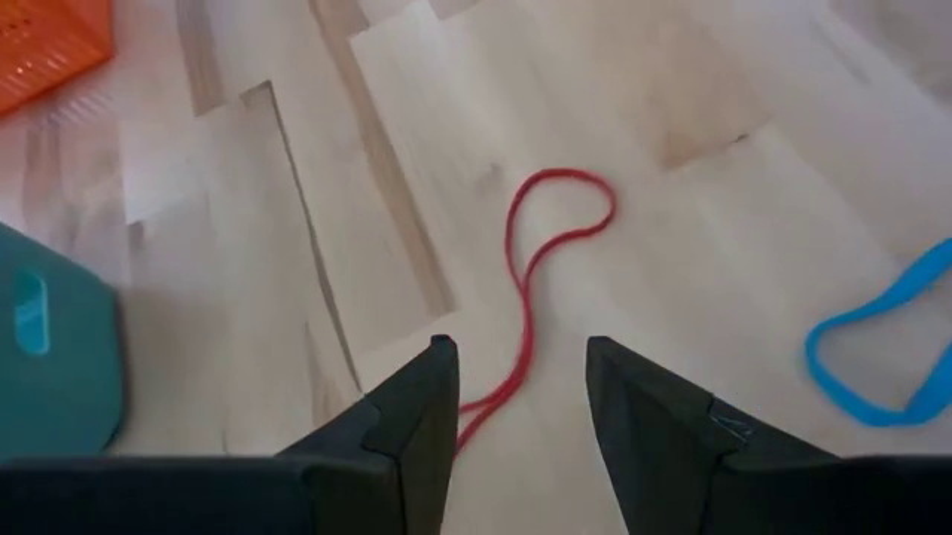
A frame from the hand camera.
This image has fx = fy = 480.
left or right the teal basket at pixel (61, 361):
Left.
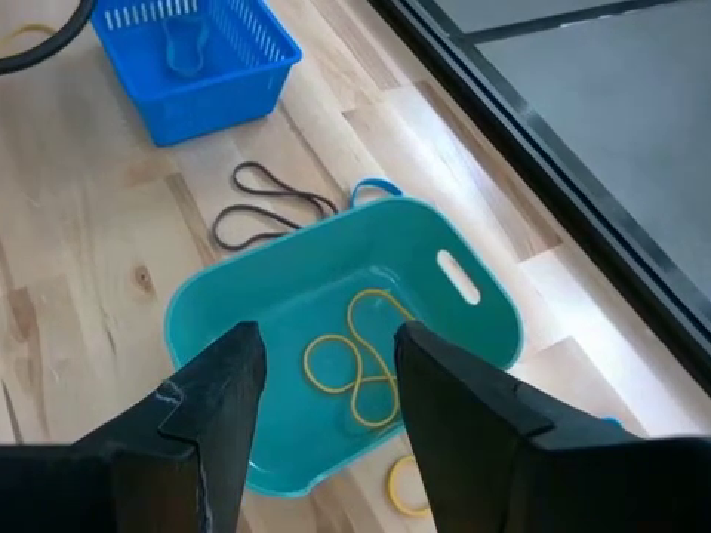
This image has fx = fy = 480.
left or right the teal basket at pixel (285, 286):
Left.
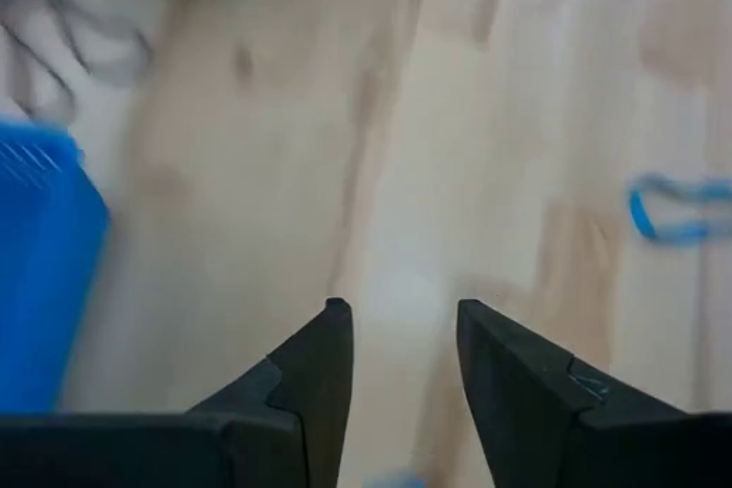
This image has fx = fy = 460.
left or right the blue basket at pixel (9, 212):
Left.
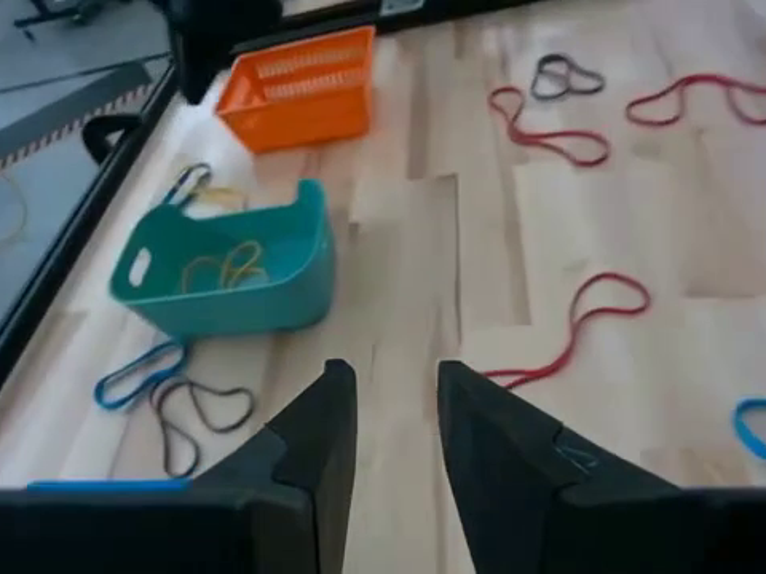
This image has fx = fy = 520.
left or right the orange basket at pixel (294, 102):
Left.
